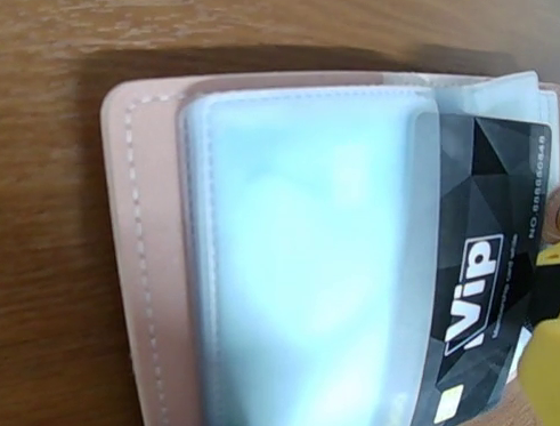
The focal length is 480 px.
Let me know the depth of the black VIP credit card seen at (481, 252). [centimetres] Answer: 10.3 cm
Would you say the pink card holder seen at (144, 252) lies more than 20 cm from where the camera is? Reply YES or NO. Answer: NO
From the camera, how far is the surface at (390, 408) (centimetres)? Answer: 10.3 cm
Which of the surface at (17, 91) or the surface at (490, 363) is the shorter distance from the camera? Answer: the surface at (17, 91)
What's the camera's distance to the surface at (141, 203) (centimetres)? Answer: 7.4 cm
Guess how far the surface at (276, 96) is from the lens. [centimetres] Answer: 7.9 cm
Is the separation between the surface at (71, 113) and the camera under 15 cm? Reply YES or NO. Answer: YES
